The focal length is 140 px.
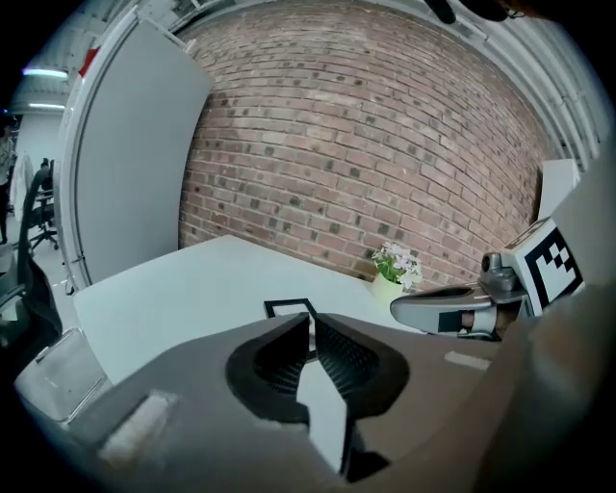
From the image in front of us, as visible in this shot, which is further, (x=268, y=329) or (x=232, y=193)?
(x=232, y=193)

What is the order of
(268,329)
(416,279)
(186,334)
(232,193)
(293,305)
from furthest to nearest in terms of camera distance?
(232,193)
(416,279)
(293,305)
(186,334)
(268,329)

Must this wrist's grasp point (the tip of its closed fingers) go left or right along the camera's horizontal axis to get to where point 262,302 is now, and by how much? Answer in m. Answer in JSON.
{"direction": "left", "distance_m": 0.115}

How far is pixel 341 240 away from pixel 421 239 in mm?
347

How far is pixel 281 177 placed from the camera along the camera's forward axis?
54.8 centimetres

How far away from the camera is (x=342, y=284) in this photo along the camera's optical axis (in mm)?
500

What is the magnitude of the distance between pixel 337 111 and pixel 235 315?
73.8cm

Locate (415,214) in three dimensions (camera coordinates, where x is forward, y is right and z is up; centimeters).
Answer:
(50.7, 42.7, 11.9)

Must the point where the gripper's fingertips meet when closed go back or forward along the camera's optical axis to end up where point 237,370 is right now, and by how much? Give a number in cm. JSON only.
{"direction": "back", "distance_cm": 7.0}

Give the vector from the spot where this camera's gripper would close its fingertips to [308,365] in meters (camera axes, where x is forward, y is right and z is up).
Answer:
(0.087, -0.010, -0.146)

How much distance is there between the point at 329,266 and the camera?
61.1 cm

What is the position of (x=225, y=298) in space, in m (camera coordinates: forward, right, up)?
(0.280, -0.183, -0.119)

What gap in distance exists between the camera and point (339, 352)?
0.07 meters

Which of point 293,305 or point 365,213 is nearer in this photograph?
point 293,305

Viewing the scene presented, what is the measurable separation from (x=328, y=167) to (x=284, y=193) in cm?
20.1

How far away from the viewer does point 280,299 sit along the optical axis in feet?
1.10

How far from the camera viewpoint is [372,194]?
1.694 feet

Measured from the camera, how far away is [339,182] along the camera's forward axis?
52.3 centimetres

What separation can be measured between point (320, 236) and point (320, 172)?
25.0 cm

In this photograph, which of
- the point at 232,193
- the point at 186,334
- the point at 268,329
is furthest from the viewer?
the point at 232,193

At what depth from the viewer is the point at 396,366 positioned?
4.1cm

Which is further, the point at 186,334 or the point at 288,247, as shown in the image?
the point at 288,247

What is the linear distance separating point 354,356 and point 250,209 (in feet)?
2.10

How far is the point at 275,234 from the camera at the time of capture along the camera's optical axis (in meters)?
0.61

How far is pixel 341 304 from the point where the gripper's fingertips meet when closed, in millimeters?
311

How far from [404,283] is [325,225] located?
0.35m

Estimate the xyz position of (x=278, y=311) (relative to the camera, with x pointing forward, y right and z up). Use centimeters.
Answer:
(28.6, -6.5, -14.3)
